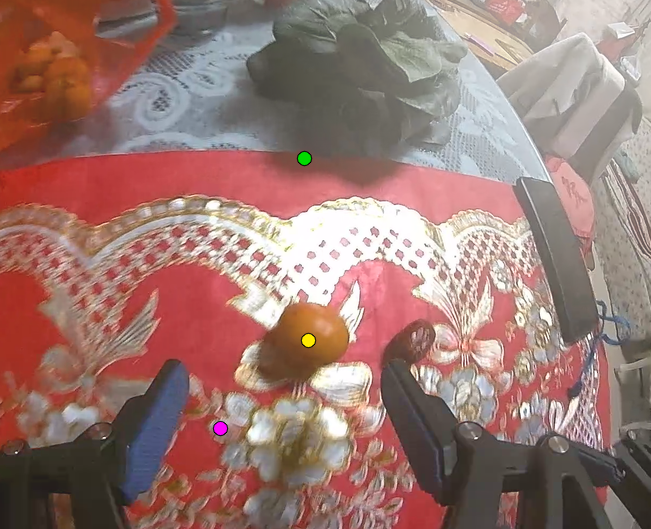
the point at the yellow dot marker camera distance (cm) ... 13.6
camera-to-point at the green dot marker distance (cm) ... 20.7
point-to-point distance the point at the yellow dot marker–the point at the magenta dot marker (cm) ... 6.0
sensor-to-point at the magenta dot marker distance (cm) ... 13.4
